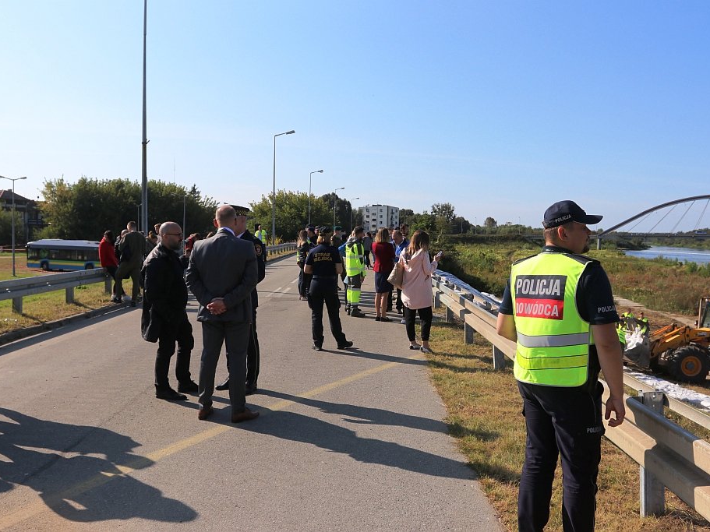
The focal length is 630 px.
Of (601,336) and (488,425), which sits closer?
(601,336)

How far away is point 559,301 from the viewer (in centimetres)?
322

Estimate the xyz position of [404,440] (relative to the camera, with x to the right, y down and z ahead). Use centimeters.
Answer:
(42, 150, 539)

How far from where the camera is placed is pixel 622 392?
325 centimetres

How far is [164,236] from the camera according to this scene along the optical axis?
672 centimetres

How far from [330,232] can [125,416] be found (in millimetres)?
4573

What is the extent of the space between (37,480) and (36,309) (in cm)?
970

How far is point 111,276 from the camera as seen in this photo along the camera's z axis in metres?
15.9

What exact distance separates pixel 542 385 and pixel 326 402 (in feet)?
11.9

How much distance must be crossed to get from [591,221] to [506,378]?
15.5 feet

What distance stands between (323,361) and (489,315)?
238 centimetres

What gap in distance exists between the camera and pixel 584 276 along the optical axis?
313cm

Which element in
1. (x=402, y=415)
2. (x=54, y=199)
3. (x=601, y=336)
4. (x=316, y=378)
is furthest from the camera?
(x=54, y=199)

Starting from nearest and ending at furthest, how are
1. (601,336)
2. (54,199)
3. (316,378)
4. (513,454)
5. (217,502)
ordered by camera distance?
(601,336) → (217,502) → (513,454) → (316,378) → (54,199)

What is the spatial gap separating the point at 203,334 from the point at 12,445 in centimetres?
175

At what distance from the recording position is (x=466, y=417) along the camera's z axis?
6.00 metres

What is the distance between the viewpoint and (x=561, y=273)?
10.5 ft

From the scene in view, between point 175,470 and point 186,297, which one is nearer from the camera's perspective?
point 175,470

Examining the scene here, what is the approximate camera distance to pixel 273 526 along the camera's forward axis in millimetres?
3753

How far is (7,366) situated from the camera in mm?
8174

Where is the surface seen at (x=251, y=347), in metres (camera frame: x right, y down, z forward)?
(-1.12, 0.88, 6.83)

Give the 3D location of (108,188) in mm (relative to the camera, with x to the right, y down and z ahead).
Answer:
(-29972, -9487, 77193)

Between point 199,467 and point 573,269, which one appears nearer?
point 573,269
